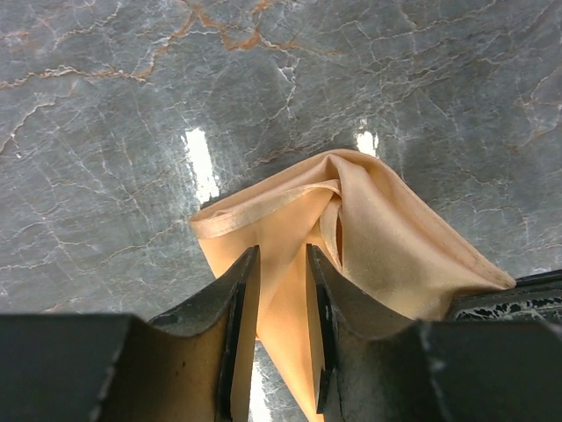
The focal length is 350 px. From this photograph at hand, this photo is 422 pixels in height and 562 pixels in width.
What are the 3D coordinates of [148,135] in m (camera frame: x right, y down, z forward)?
(-0.063, -0.035, 0.158)

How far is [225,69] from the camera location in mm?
150

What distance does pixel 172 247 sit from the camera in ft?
0.569

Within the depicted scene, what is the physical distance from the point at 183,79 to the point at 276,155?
5.2 centimetres

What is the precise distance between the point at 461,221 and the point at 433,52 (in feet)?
0.268

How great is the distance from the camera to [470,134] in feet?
0.524

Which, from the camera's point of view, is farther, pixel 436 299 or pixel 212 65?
pixel 212 65

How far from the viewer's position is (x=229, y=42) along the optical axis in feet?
0.482

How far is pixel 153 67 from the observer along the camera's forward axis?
0.149 meters

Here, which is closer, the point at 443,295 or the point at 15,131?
the point at 443,295

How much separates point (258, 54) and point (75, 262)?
13.7cm

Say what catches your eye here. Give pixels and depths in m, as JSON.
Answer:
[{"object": "table", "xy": [106, 221], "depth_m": 0.169}]

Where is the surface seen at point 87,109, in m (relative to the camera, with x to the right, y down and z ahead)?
(-0.090, -0.046, 0.154)

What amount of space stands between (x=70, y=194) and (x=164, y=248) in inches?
2.01

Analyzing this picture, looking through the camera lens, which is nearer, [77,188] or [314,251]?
[314,251]

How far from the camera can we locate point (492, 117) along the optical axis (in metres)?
0.158

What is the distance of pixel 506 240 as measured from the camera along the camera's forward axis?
0.175 metres

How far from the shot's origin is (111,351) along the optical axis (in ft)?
0.105
